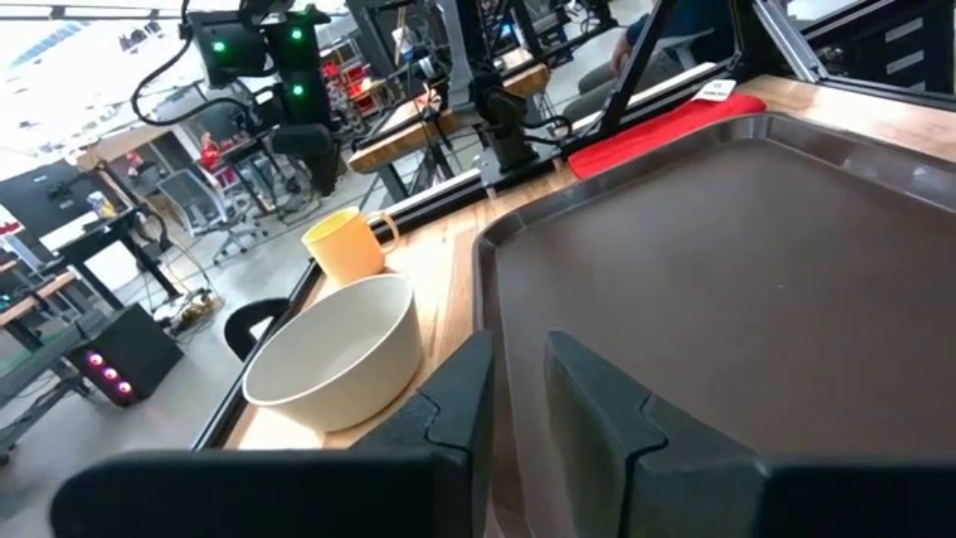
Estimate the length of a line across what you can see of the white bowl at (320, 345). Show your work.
Real size ≈ 13.4 cm
Opposite edges: (268, 407), (416, 315)
Size in pixels = sqrt((416 - 268)^2 + (407 - 315)^2) = 174 px
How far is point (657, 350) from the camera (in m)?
0.33
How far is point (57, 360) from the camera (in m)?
2.79
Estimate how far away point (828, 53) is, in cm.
66.3
